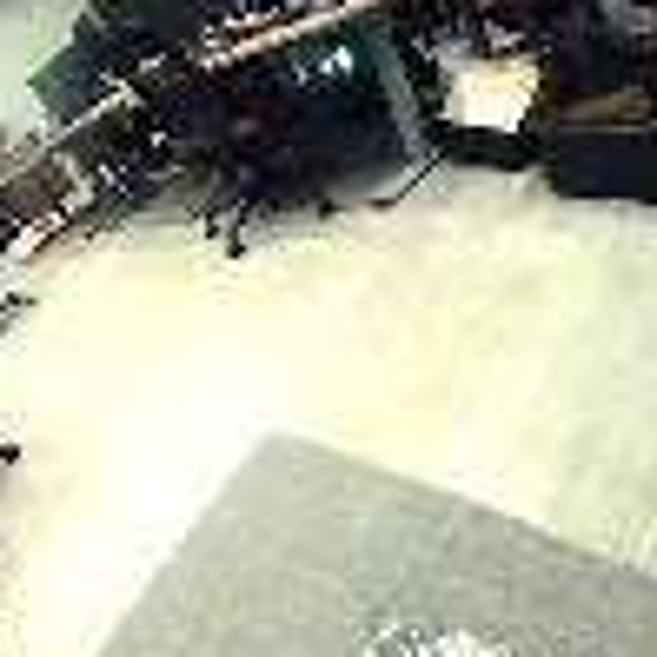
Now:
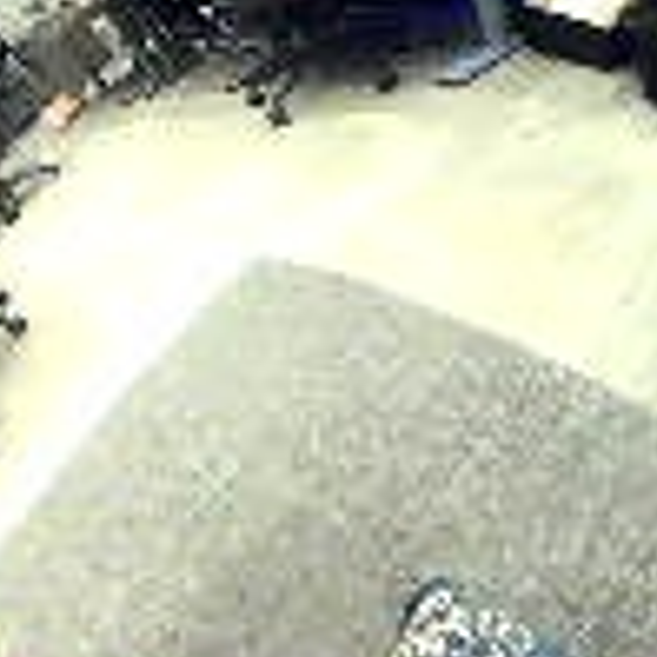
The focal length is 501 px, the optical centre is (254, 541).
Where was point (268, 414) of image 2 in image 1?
[294, 529]
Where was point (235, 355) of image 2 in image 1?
[267, 495]
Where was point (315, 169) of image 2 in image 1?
[268, 300]
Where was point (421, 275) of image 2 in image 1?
[370, 389]
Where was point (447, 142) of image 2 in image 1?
[383, 262]
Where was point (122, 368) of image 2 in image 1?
[117, 489]
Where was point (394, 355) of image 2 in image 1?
[358, 490]
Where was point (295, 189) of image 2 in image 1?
[252, 320]
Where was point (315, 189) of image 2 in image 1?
[272, 318]
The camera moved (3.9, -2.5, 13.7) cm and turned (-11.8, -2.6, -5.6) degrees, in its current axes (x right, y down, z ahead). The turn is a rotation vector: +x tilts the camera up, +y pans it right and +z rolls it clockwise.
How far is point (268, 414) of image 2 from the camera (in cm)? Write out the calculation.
In image 1: (294, 529)
Lens distortion: small
With the camera's turn undone = (294, 529) rotated by (11.8, 2.6, 5.6) degrees = (325, 429)
Disparity in x = 325 - 268 = 57 px
Pixels from centre = 325 - 254 = 71 px
Depth = (focal length × move right - pixels from centre × move ahead) / disparity = (501 × 3.9 - 71 × 13.7) / 57 = (1953.9 - 972.7) / 57 = 981.2 / 57 = 17.2 cm
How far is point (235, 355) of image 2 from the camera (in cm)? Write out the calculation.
In image 1: (267, 495)
Lens distortion: too large to triangulate
Depth by eye ≈ 19.2 cm
